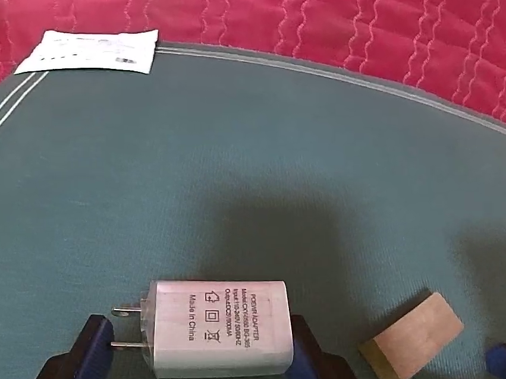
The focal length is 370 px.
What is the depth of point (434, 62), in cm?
42.1
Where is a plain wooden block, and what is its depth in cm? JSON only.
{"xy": [412, 341], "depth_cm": 15.1}
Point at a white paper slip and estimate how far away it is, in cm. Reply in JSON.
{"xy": [59, 51], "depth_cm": 36.3}
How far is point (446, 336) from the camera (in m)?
0.154
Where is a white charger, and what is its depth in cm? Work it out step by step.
Location: (198, 327)
Opposite edges: (141, 329), (291, 329)
Span in the image = 291 − 141 = 150 px
Actual span ≈ 4.7 cm
Depth = focal length × actual span / span in the image = 370 × 4.7 / 150 = 11.6 cm
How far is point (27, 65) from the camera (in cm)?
34.4
